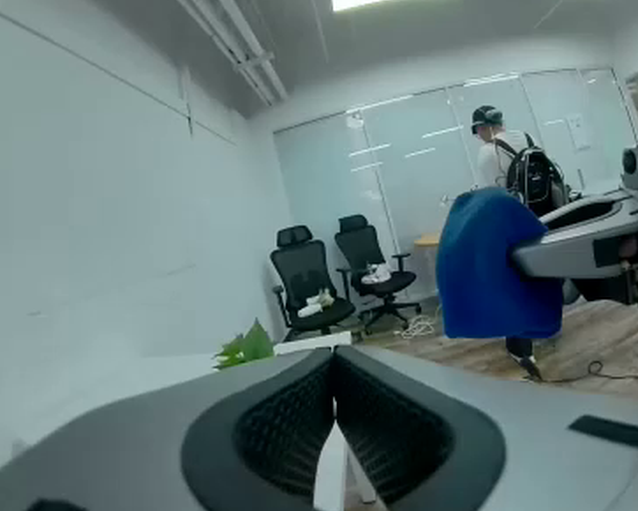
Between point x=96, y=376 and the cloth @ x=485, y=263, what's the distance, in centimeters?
119.6 cm
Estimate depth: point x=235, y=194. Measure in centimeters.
219.4 cm
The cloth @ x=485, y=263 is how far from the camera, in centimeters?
18.8 cm
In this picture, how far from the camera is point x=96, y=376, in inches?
30.9 in
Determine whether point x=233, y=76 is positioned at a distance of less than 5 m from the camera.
yes
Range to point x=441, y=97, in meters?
2.401 m
